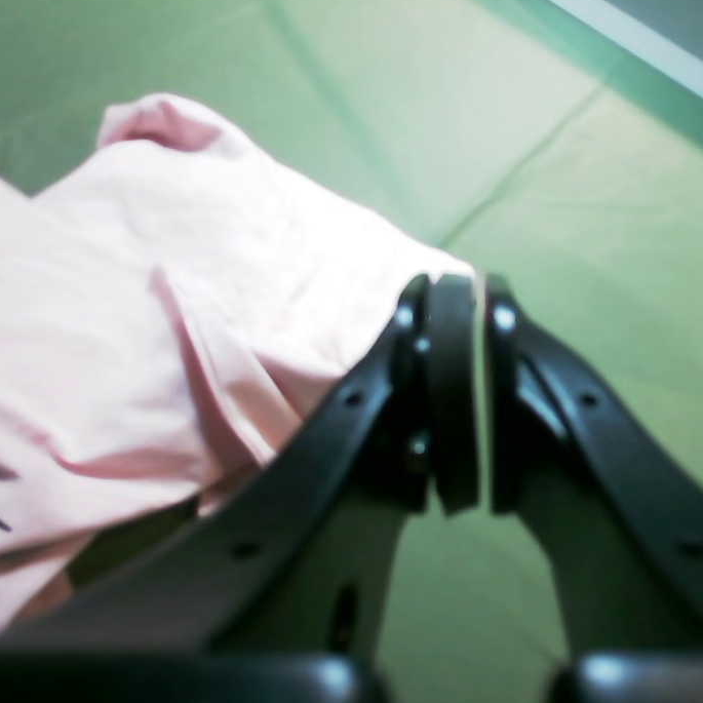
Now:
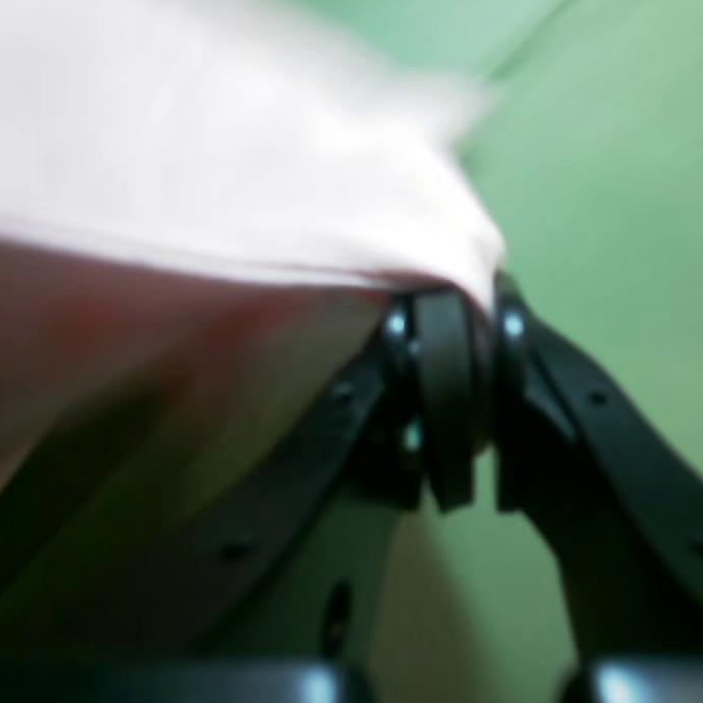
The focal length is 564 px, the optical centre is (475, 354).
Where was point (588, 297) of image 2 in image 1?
[586, 333]
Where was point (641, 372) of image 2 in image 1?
[628, 387]
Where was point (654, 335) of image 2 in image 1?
[637, 361]
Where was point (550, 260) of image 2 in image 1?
[558, 307]
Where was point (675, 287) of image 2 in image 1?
[652, 328]
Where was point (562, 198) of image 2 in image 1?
[566, 264]
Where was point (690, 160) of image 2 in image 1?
[661, 237]
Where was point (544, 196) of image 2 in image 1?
[552, 263]
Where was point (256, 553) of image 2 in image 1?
on the gripper
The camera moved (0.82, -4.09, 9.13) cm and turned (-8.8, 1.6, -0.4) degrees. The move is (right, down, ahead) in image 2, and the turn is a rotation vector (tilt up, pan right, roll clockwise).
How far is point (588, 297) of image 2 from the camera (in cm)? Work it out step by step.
Match in image 1: (586, 333)
Lens distortion: small
Without the rotation = (586, 333) rotated by (8.8, -1.6, 0.4) degrees = (572, 246)
Parallax in y = 246 − 297 = -51 px
Pixels from centre = 246 − 354 = -108 px
Depth = (focal length × move down − pixels from centre × move ahead) ÷ parallax = (564 × (-4.09) − (-108) × 9.13) ÷ (-51) = (-2306.76 − (-986.04)) ÷ (-51) = -1320.72 ÷ (-51) = 25.9 cm
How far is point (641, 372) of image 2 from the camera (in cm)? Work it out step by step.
Match in image 1: (628, 387)
Lens distortion: small
Without the rotation = (628, 387) rotated by (8.8, -1.6, 0.4) degrees = (612, 301)
Parallax in y = 301 − 372 = -71 px
Pixels from centre = 301 − 354 = -53 px
Depth = (focal length × move down − pixels from centre × move ahead) ÷ parallax = (564 × (-4.09) − (-53) × 9.13) ÷ (-71) = (-2306.76 − (-483.89)) ÷ (-71) = -1822.87 ÷ (-71) = 25.7 cm
